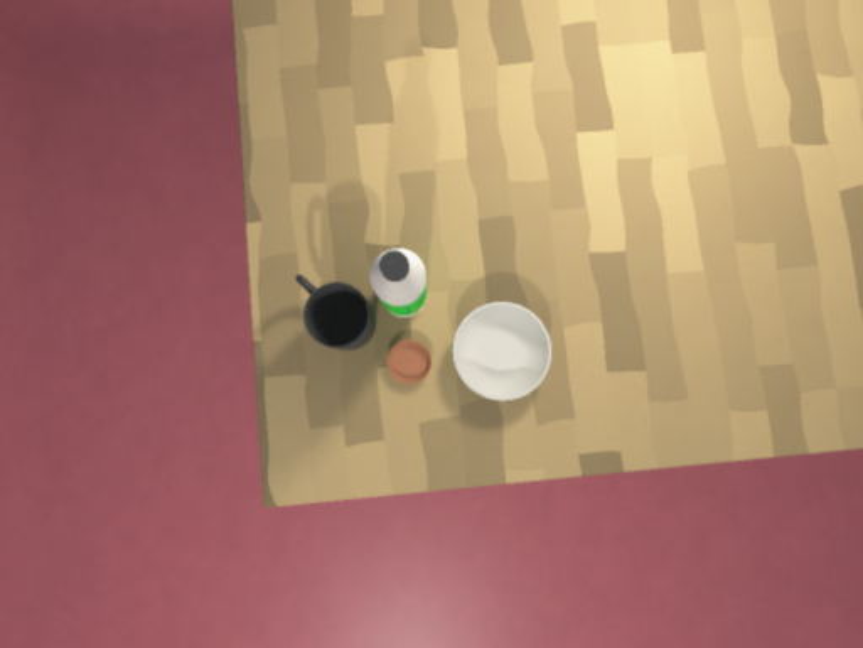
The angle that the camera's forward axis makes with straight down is 6 deg.
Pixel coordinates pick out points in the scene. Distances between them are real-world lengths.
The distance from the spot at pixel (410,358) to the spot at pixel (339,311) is 11cm.
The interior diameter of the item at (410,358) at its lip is 5cm.
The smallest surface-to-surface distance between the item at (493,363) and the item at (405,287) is 5cm.
